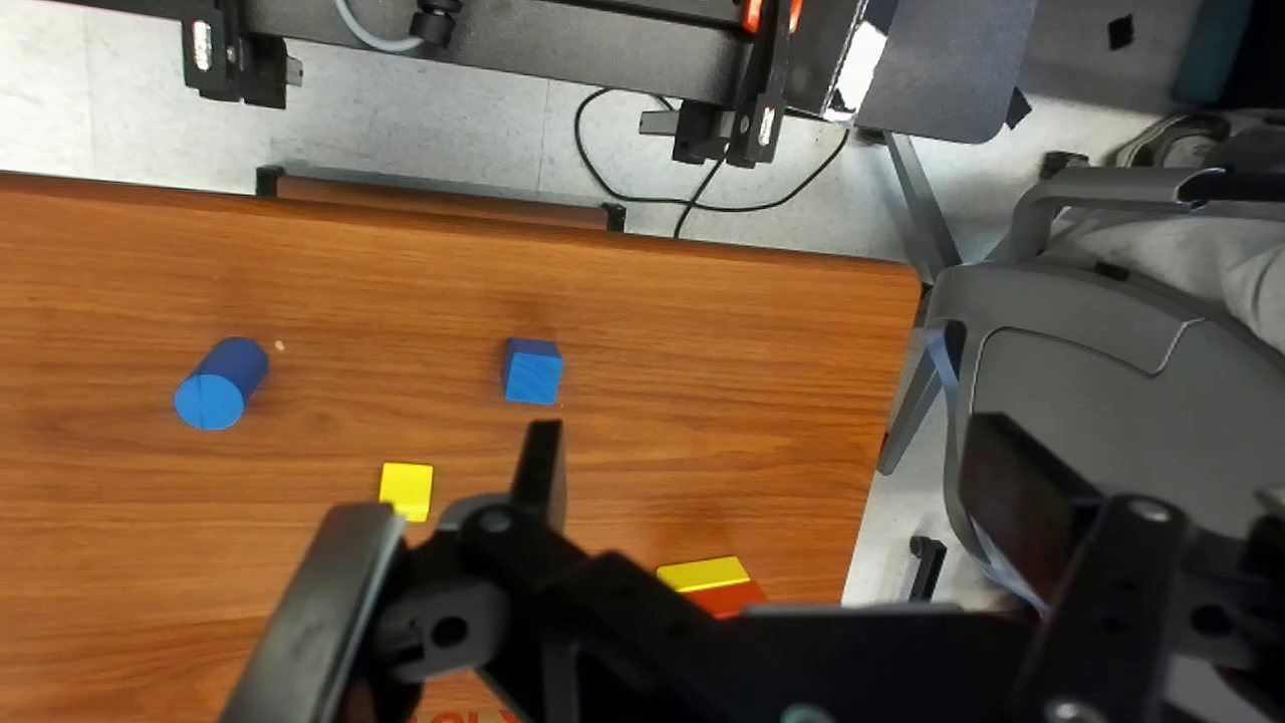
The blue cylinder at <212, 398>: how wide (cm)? 2.8 cm
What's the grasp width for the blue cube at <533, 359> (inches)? 1.3 in
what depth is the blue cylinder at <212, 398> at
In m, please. 0.356 m
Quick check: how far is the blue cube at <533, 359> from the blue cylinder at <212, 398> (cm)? 16.1 cm
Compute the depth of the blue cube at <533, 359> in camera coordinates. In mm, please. 423 mm
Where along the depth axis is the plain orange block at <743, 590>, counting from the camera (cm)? 51.2 cm
